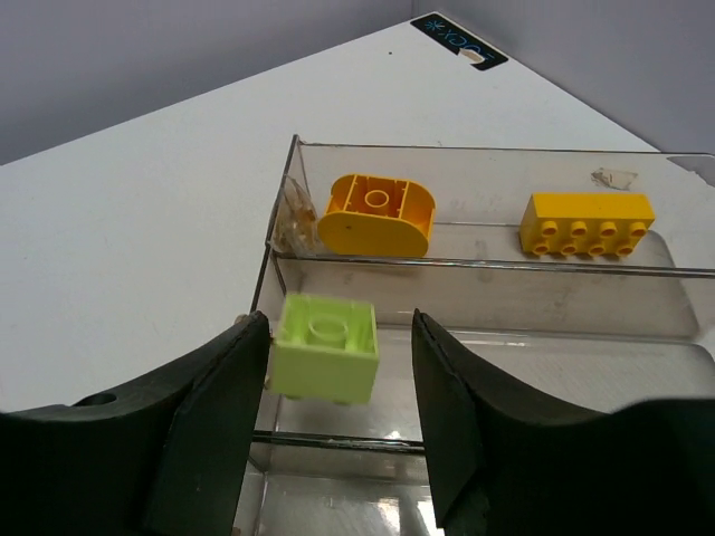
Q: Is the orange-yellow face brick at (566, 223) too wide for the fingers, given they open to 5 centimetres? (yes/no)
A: No
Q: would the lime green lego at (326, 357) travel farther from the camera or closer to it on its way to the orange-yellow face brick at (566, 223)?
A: Farther
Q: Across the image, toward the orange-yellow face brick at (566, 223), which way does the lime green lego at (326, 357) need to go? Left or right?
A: Right
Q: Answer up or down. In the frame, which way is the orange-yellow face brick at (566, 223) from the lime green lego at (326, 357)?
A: Up
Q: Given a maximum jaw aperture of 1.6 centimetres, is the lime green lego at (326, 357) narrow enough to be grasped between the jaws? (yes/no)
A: No
